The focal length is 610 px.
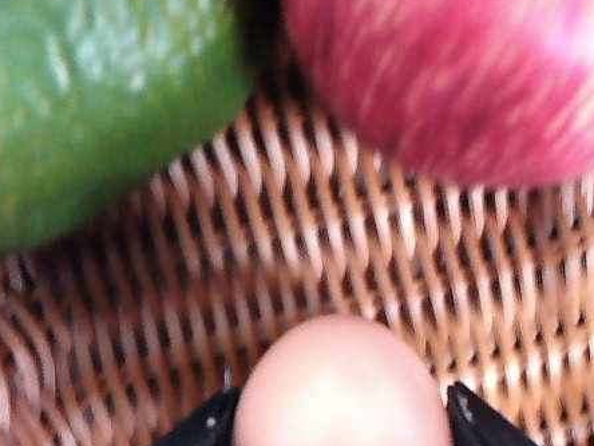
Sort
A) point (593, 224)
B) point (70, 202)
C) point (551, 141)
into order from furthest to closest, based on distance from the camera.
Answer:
point (593, 224), point (70, 202), point (551, 141)

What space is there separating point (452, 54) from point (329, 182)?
0.068 metres

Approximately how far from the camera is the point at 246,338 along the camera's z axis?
0.444 ft

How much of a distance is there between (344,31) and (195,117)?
3.6cm

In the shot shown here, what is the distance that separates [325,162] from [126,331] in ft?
0.187

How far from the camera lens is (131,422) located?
13.8 centimetres

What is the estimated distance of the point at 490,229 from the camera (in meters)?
0.131

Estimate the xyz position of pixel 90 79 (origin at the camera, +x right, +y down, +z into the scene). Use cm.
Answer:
(-2.7, -1.9, 8.4)

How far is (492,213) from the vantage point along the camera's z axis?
131 millimetres

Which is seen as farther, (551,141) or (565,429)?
(565,429)

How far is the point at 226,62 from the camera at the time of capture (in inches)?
3.75

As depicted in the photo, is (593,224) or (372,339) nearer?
(372,339)

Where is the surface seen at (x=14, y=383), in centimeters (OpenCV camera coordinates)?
(-5.8, 3.3, 12.9)

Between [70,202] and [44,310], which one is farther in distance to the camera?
[44,310]

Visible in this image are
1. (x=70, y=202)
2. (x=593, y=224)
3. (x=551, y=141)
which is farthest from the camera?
(x=593, y=224)

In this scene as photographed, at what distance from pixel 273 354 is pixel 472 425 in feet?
0.121

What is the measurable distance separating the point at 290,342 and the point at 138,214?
0.047 m

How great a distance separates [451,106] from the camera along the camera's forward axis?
2.74 inches

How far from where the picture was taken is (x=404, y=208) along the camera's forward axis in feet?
0.429

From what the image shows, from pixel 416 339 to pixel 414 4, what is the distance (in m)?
0.087

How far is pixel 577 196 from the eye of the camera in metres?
0.130

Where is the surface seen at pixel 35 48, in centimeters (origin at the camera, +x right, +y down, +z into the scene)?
(-3.2, -2.1, 8.0)

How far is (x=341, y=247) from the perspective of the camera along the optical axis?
132 mm
